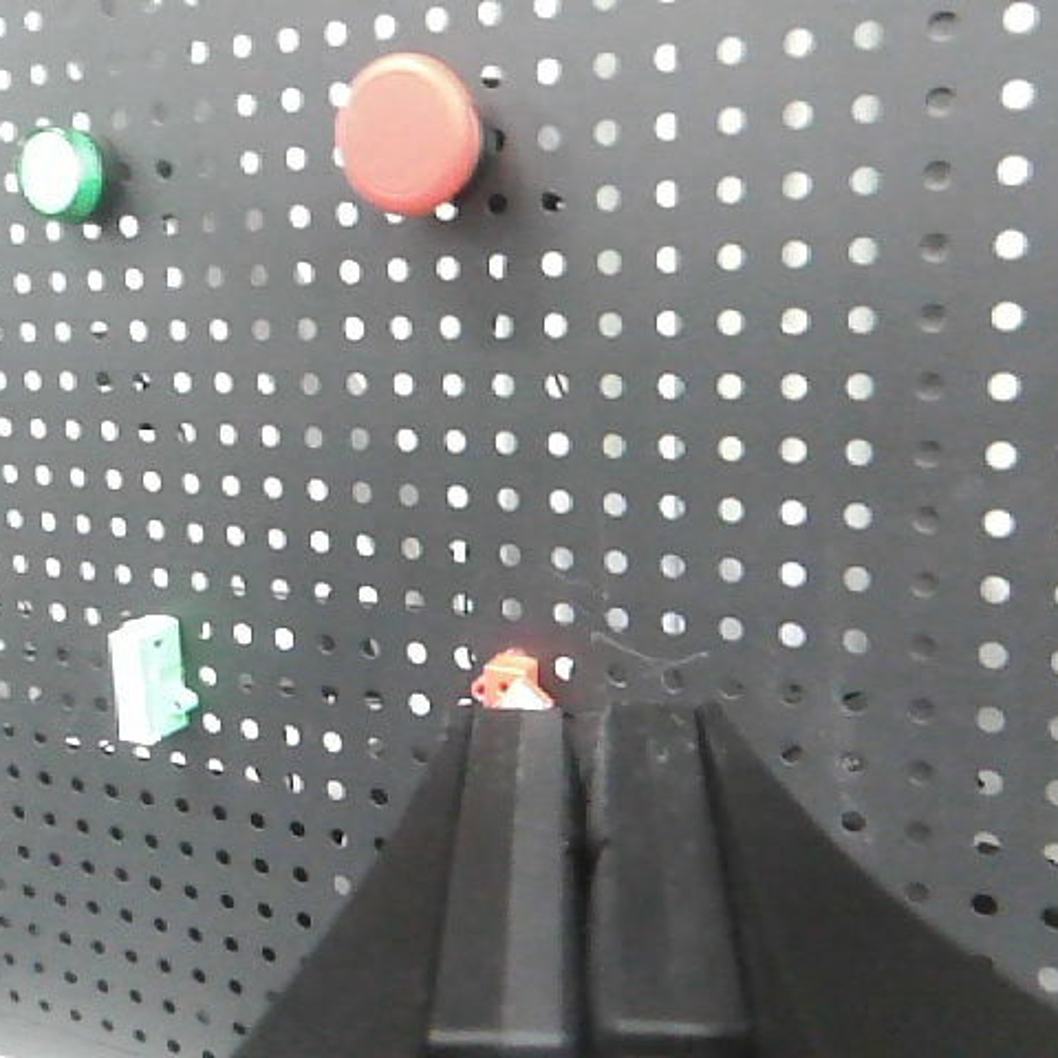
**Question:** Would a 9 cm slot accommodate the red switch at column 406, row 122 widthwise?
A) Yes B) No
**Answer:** A

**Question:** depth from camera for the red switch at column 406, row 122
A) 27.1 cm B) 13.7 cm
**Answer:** A

